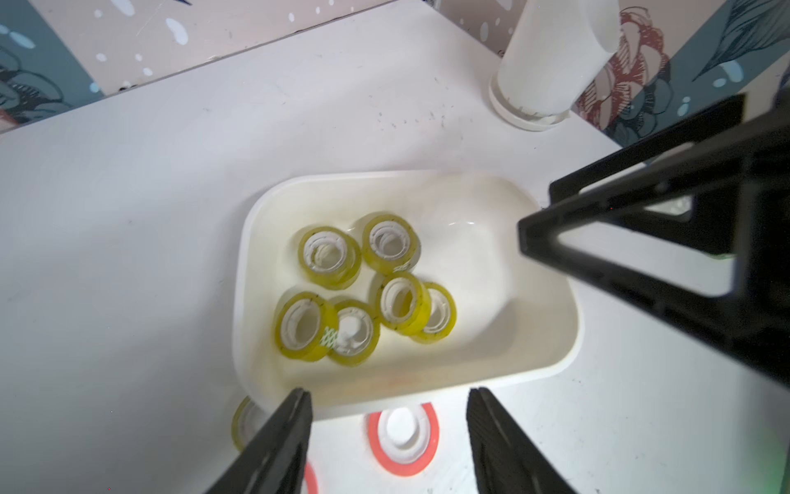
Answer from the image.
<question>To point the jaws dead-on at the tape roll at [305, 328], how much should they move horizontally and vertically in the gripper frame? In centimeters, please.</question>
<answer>left 6.6 centimeters; down 6.8 centimeters</answer>
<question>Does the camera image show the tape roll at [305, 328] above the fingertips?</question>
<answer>yes</answer>
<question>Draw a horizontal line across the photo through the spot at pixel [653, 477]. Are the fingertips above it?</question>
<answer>yes</answer>
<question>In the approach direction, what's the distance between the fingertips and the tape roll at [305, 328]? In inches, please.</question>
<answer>about 4.1 inches</answer>
